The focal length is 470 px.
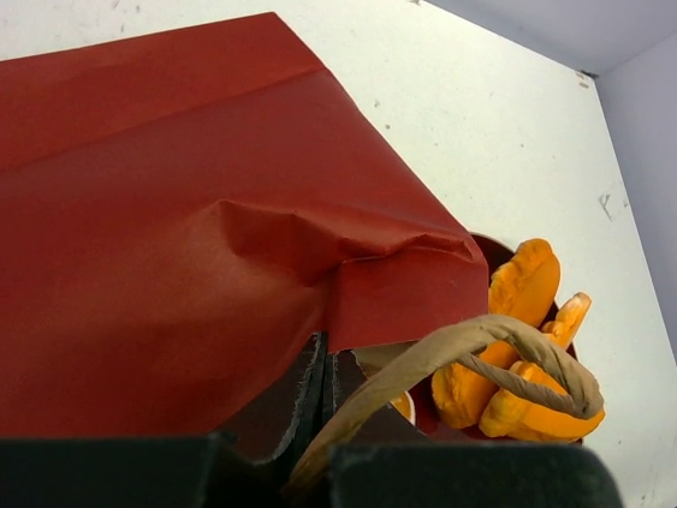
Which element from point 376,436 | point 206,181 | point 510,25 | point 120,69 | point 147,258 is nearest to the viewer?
point 376,436

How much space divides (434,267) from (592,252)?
1.987 feet

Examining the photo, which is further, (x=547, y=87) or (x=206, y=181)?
(x=547, y=87)

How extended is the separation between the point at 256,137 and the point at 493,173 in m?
0.394

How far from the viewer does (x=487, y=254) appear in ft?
1.642

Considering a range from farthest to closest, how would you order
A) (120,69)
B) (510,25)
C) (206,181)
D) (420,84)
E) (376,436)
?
1. (510,25)
2. (420,84)
3. (120,69)
4. (206,181)
5. (376,436)

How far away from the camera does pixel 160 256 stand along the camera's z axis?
0.782ft

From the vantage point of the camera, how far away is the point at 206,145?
0.918ft

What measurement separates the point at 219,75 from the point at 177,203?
121mm

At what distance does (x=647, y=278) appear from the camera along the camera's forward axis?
74.2 centimetres

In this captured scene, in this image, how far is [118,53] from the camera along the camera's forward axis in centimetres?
33.4

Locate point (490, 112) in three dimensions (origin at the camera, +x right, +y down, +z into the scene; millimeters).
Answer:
(205, -192, 625)

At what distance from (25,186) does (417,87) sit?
42.7cm

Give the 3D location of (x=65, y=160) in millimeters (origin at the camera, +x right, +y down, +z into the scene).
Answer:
(-157, -54, 275)

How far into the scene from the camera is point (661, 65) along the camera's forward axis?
0.795m

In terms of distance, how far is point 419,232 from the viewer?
0.171 metres

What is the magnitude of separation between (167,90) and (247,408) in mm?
279

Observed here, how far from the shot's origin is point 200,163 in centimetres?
26.9

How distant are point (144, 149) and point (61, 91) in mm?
81

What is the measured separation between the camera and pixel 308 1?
49.6 centimetres

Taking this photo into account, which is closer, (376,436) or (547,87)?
(376,436)

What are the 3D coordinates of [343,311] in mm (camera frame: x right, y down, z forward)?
(2, 19, 151)

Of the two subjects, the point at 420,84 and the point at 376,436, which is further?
the point at 420,84
